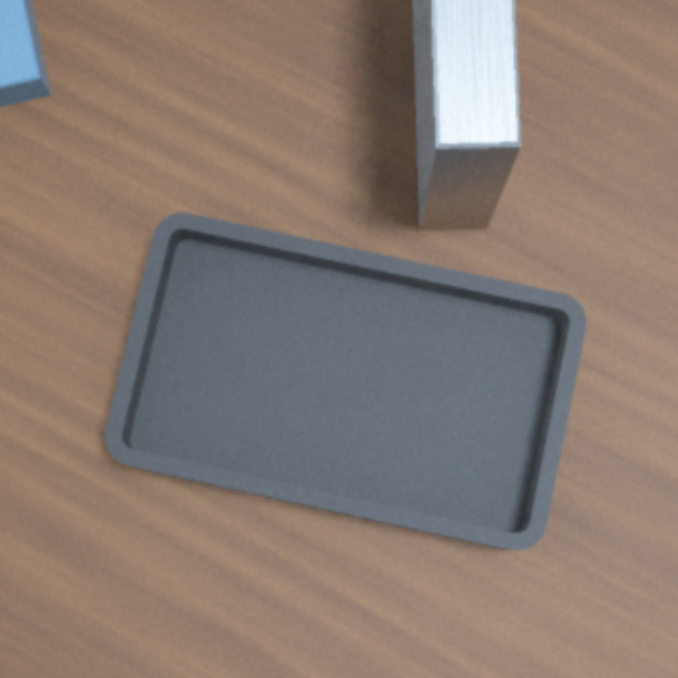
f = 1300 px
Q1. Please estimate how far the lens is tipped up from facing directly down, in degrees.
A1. 9°

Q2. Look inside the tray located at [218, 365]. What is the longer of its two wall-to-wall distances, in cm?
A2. 9 centimetres

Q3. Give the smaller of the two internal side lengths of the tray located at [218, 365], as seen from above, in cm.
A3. 5 centimetres

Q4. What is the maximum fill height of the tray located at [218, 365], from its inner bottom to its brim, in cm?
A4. 1 centimetre

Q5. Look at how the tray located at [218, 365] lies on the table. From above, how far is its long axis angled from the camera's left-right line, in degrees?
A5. 12°

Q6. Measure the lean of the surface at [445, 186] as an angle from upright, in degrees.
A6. 0°

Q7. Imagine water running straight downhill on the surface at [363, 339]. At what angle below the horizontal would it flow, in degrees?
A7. 0°

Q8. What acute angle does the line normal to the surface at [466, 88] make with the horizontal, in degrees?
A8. 90°

